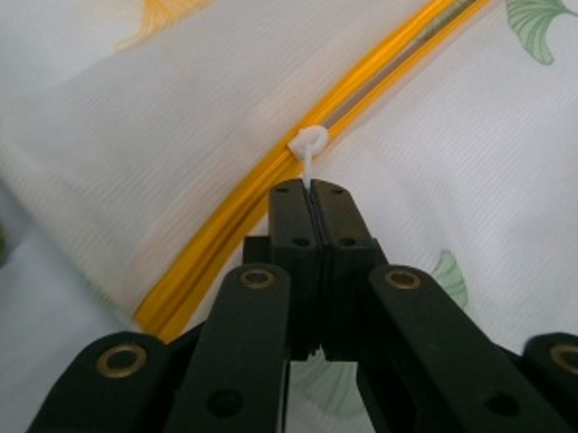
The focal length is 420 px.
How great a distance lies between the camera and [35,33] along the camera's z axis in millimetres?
124

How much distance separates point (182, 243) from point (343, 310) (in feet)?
0.147

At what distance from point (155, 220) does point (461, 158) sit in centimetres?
9.8

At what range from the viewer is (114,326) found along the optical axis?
10.0 centimetres

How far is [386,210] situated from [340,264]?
0.174 ft

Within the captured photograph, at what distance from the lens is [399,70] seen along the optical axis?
144 millimetres

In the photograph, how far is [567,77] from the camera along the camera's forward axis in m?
0.151

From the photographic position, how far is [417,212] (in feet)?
0.433

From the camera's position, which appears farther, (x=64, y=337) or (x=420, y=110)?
(x=420, y=110)

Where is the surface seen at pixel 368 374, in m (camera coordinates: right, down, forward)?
(0.014, 0.029, 0.076)

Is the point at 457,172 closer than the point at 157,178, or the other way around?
the point at 157,178

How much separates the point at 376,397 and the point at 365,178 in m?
0.069

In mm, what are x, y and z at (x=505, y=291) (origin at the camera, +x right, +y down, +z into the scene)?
(66, 23, 129)

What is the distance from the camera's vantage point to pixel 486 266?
0.130m

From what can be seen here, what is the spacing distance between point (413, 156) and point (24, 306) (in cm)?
12.1

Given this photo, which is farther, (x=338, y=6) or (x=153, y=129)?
(x=338, y=6)

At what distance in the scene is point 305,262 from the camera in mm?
78

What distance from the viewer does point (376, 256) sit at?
8.1 centimetres

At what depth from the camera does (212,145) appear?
0.112 meters

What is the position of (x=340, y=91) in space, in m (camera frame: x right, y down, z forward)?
(0.016, -0.039, 0.130)

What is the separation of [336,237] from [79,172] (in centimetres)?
6.6
